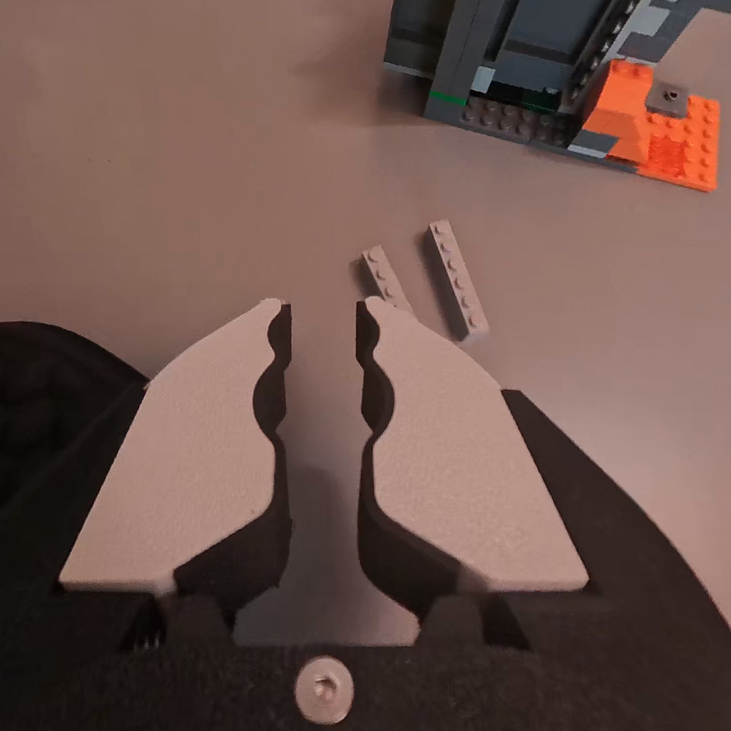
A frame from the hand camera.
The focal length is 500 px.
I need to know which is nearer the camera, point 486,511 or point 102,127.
point 486,511
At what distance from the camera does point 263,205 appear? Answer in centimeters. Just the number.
20.5
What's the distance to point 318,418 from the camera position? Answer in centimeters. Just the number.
18.3
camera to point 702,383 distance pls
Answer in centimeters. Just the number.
20.3
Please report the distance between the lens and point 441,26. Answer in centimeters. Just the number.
20.0
